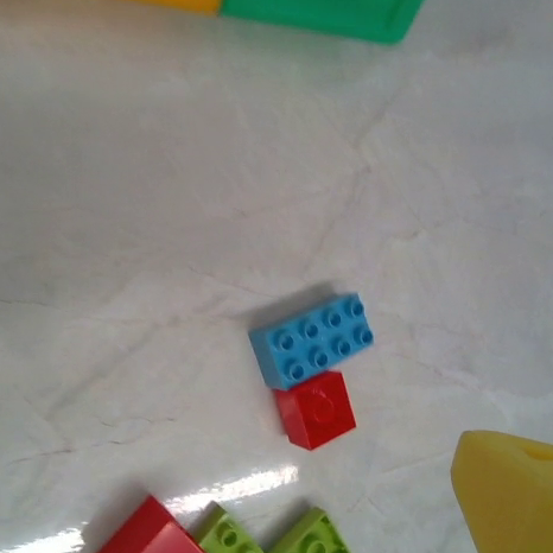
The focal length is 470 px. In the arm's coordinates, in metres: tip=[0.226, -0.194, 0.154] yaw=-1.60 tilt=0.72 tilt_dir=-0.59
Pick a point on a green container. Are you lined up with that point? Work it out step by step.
Green container: at (380, 18)
Going straight down, the gripper lands at: (93, 395)
Gap right in the picture ≈ 0.144 m
Gap up in the picture ≈ 0.206 m
Picture right, in the arm's axes = (cos(yaw), sin(yaw)) = (cos(-1.60), sin(-1.60)) = (-0.029, -1.000)
Picture up, in the arm's axes = (-sin(yaw), cos(yaw)) = (1.000, -0.029)
Move = gap right × picture right + gap up × picture up = 0.144 × (-0.029, -1.000) + 0.206 × (1.000, -0.029) = (0.202, -0.150) m
New position = tip + move = (0.226, -0.194) + (0.202, -0.150) = (0.428, -0.344) m
Length of the move = √(0.202² + (-0.150)²) = 0.252 m
Lined up (within 0.02 m)? 0.252 ≥ 0.02, so no
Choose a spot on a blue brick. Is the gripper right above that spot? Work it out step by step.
Blue brick: at (296, 349)
Going straight down, the gripper lands at: (93, 395)
Gap right in the picture ≈ 0.097 m
Gap up in the picture ≈ 0.021 m
Picture right, in the arm's axes = (cos(yaw), sin(yaw)) = (cos(-1.60), sin(-1.60)) = (-0.029, -1.000)
Picture up, in the arm's axes = (-sin(yaw), cos(yaw)) = (1.000, -0.029)
Move = gap right × picture right + gap up × picture up = 0.097 × (-0.029, -1.000) + 0.021 × (1.000, -0.029) = (0.018, -0.098) m
New position = tip + move = (0.226, -0.194) + (0.018, -0.098) = (0.244, -0.292) m
Length of the move = √(0.018² + (-0.098)²) = 0.100 m
Lined up (within 0.02 m)? 0.100 ≥ 0.02, so no
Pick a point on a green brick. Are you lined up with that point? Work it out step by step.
Green brick: at (311, 542)
Going straight down, the gripper lands at: (93, 395)
Gap right in the picture ≈ 0.111 m
Gap up in the picture ≈ -0.080 m
Picture right, in the arm's axes = (cos(yaw), sin(yaw)) = (cos(-1.60), sin(-1.60)) = (-0.029, -1.000)
Picture up, in the arm's axes = (-sin(yaw), cos(yaw)) = (1.000, -0.029)
Move = gap right × picture right + gap up × picture up = 0.111 × (-0.029, -1.000) + (-0.080) × (1.000, -0.029) = (-0.083, -0.109) m
New position = tip + move = (0.226, -0.194) + (-0.083, -0.109) = (0.143, -0.303) m
Length of the move = √((-0.083)² + (-0.109)²) = 0.137 m
Lined up (within 0.02 m)? 0.137 ≥ 0.02, so no
